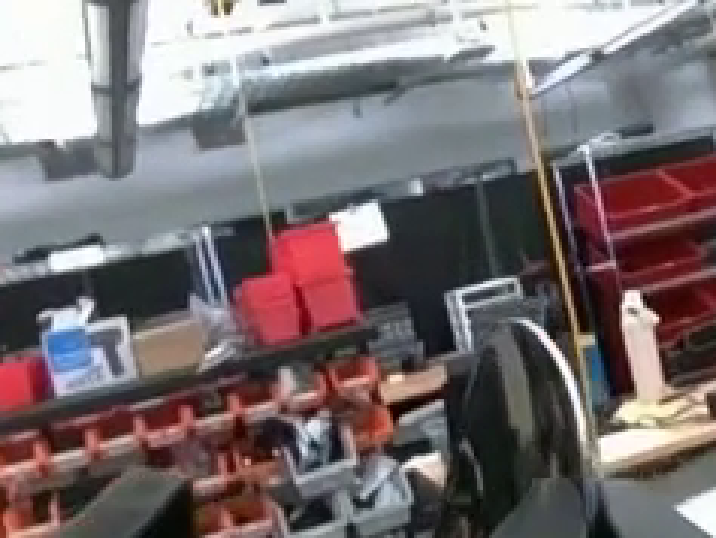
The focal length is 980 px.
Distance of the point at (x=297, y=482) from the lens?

About 2187 mm.

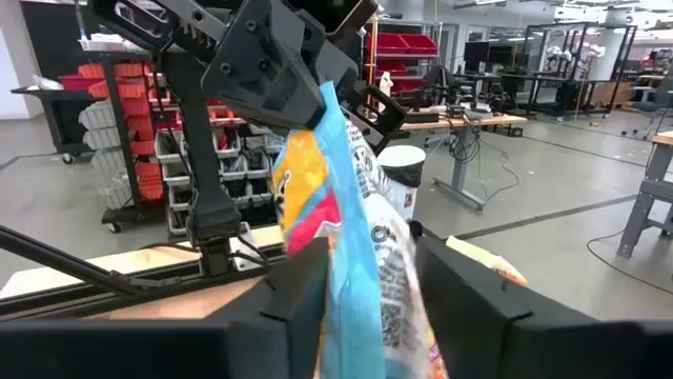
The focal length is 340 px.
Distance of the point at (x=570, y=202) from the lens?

About 3096 mm.

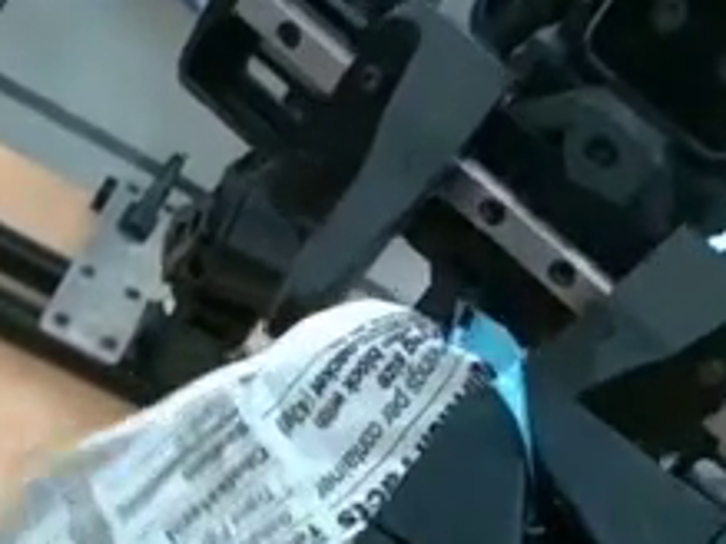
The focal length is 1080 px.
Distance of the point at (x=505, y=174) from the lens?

About 233 mm.

